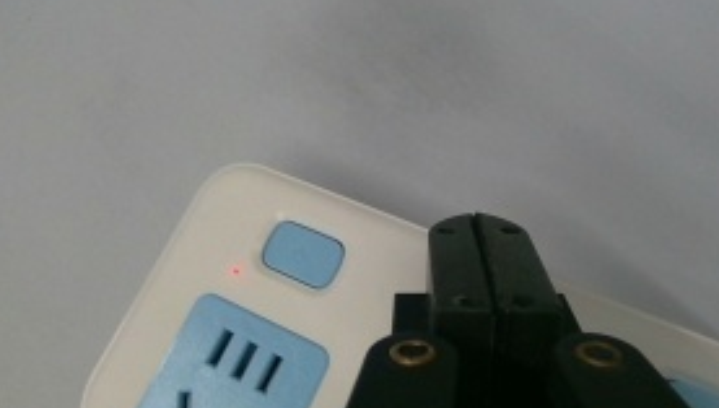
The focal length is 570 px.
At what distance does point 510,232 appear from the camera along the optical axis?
95 millimetres

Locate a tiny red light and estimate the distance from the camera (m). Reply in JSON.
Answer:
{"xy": [234, 271], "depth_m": 0.126}

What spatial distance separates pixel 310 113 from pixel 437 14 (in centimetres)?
4.9

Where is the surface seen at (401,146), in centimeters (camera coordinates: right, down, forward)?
(1.2, -1.6, 15.9)

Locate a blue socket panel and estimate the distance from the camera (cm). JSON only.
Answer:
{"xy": [229, 388], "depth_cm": 11.7}

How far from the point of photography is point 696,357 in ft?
0.313

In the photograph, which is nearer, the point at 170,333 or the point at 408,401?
the point at 408,401

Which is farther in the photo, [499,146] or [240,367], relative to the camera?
[499,146]

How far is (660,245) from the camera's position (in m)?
0.130

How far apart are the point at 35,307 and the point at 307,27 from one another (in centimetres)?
11.7

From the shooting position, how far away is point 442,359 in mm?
68

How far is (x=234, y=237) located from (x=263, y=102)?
0.062 m

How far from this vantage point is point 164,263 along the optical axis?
0.132m

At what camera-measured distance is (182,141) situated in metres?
0.181

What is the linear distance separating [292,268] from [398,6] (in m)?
0.097

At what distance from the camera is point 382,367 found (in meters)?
0.068

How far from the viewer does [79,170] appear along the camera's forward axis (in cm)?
18.8

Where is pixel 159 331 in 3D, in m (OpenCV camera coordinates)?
(-0.043, 0.028, 0.126)

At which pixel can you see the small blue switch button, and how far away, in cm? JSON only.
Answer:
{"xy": [302, 255], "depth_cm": 12.3}

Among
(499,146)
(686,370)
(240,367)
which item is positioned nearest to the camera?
(686,370)
